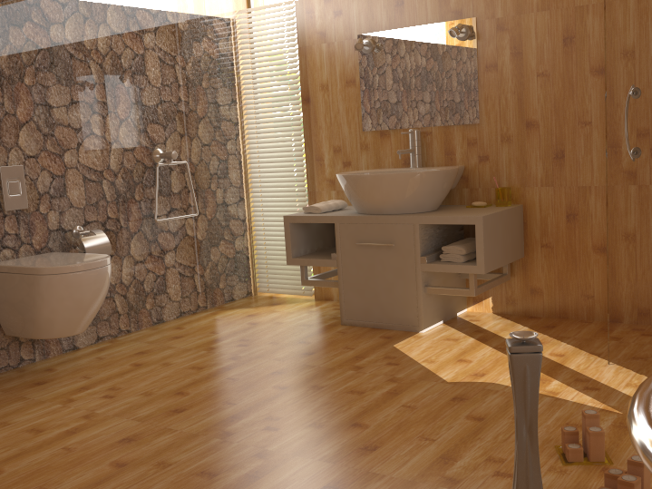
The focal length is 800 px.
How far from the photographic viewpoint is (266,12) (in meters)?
4.77

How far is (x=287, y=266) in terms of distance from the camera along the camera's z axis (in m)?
4.98

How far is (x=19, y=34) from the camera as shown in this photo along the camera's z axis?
368 cm

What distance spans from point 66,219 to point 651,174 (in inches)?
104

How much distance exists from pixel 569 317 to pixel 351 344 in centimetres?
111

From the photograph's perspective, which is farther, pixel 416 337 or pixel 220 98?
pixel 220 98

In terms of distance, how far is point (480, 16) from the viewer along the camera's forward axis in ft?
13.2

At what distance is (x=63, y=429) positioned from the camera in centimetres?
286

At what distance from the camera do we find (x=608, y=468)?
2.26 metres

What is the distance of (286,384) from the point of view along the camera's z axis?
10.6ft

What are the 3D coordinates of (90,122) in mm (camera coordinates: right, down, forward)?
(-1177, -611, 4017)

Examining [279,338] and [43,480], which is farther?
[279,338]

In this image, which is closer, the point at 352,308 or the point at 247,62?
the point at 352,308

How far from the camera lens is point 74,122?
12.9 ft

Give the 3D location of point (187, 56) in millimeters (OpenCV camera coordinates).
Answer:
(-786, -1062, 4567)

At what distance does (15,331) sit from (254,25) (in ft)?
7.59

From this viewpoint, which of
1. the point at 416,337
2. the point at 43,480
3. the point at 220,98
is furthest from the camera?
the point at 220,98

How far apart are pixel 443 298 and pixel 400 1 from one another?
1.58m

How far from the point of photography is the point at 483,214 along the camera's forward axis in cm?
371

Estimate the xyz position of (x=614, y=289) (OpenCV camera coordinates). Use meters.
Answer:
(1.11, 0.17, 3.09)

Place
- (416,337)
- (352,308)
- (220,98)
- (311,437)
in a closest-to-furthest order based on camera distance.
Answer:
1. (311,437)
2. (416,337)
3. (352,308)
4. (220,98)

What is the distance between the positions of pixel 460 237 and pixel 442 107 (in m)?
0.68

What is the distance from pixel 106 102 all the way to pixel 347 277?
4.97 ft
